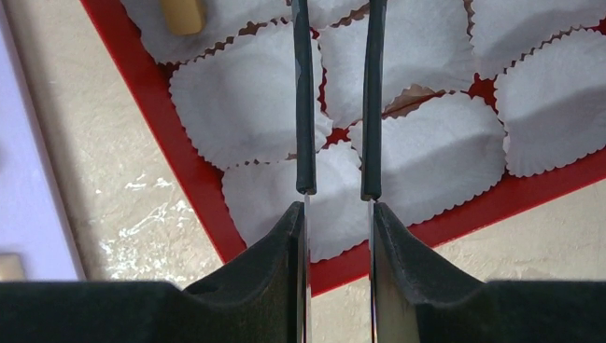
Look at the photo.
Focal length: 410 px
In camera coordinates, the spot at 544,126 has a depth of 23.4 centimeters.
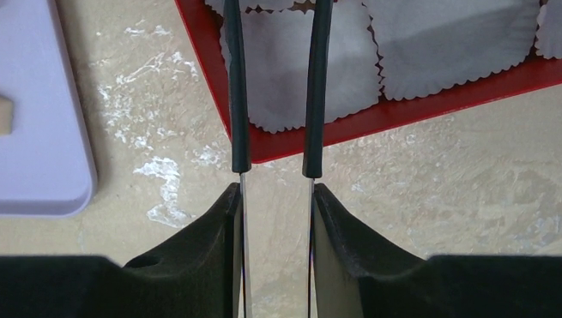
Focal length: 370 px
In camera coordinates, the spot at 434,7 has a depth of 20.1 centimeters.
